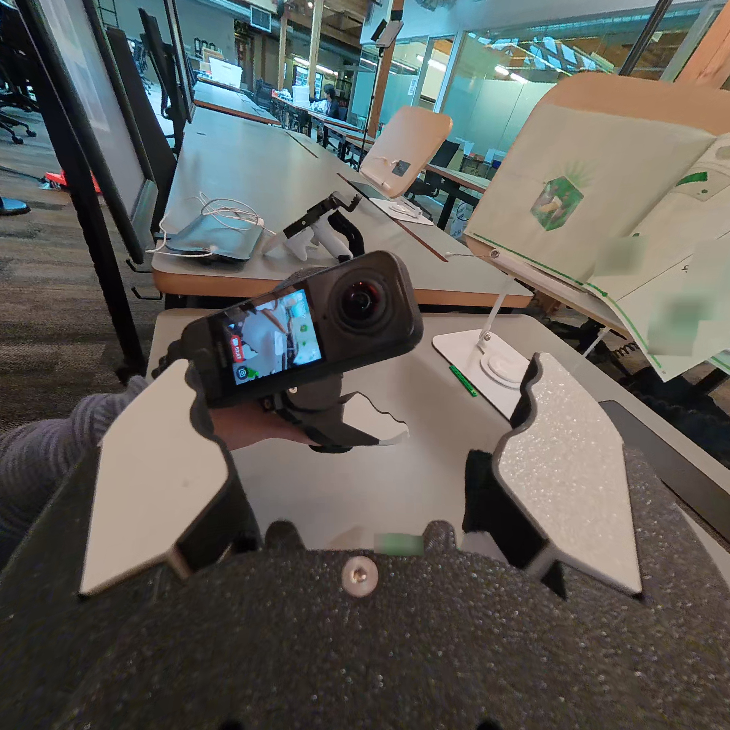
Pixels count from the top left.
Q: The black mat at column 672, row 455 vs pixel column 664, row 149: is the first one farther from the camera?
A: Yes.
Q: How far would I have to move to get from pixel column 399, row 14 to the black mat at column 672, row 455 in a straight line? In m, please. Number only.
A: 4.710
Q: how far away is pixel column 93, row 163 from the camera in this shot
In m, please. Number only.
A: 0.247
